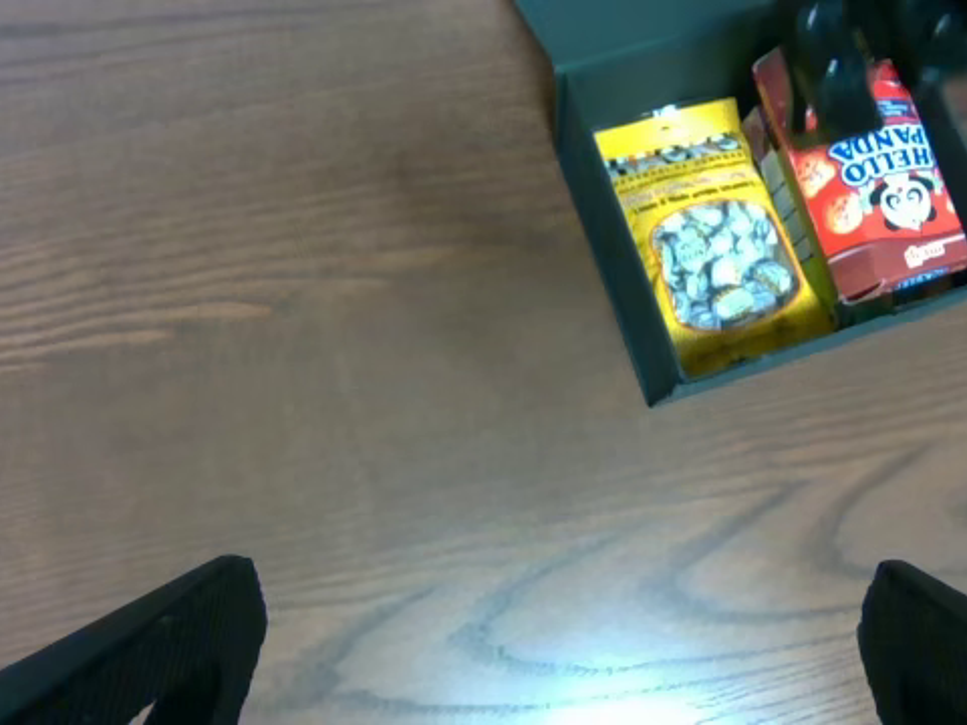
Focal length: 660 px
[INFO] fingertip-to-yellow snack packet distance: 31 centimeters
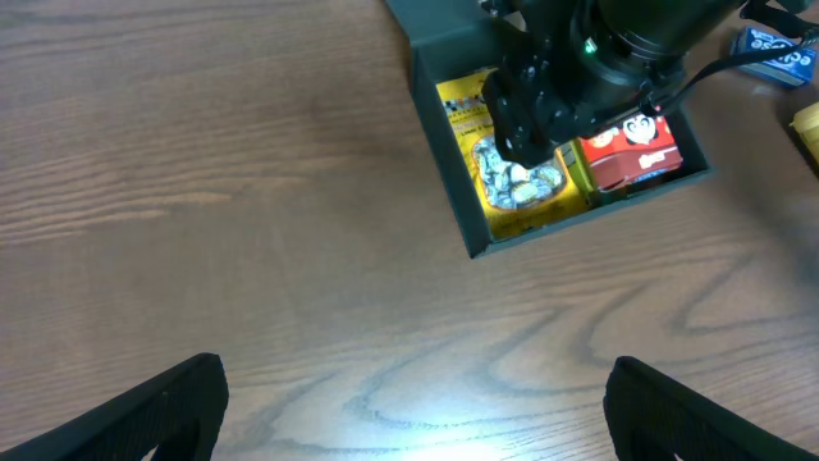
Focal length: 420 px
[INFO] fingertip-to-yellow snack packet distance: 31 centimeters
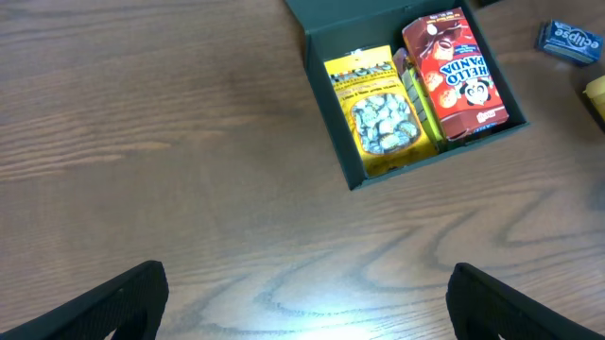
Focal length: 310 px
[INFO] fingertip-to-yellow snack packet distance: 31 centimeters
